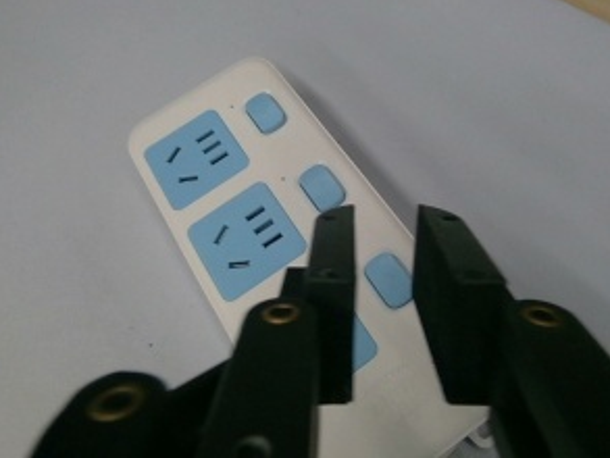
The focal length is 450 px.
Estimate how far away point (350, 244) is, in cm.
8.6
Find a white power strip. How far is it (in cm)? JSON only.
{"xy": [246, 167], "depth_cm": 17.3}
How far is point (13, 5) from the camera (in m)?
0.28
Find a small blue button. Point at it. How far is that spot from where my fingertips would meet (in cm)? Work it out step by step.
Where the fingertips would meet: pixel (374, 234), depth ≈ 11.2 cm
Small blue button: pixel (386, 273), depth ≈ 15.0 cm
Ahead = object depth - fingertip depth = 15.0 - 11.2 = 3.8 cm
Right of the fingertips ≈ 0.7 cm
Down from the fingertips ≈ 1.5 cm
Distance = √(ahead² + right² + down²) = √(3.8² + 0.7² + 1.5²) = 4.1 cm
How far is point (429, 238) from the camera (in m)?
0.09
